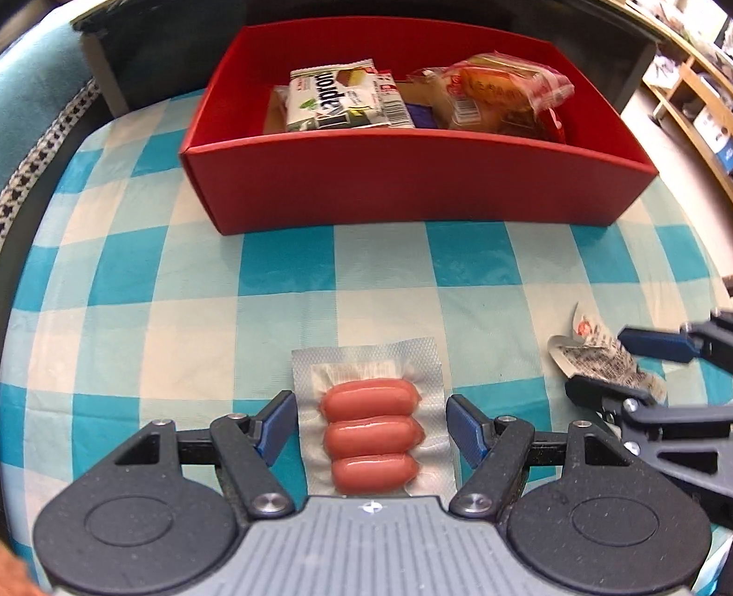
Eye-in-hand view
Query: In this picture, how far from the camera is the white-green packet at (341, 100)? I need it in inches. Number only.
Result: 7.2
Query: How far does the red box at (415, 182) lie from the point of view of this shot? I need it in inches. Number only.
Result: 6.9
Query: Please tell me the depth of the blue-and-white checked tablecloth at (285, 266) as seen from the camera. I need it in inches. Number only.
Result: 7.5
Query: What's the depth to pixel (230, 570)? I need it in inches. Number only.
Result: 1.5
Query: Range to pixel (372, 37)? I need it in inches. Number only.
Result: 9.4
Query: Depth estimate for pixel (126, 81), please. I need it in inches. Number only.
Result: 9.1
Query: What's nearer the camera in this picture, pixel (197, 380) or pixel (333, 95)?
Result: pixel (197, 380)
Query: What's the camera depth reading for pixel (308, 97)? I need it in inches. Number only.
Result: 7.4
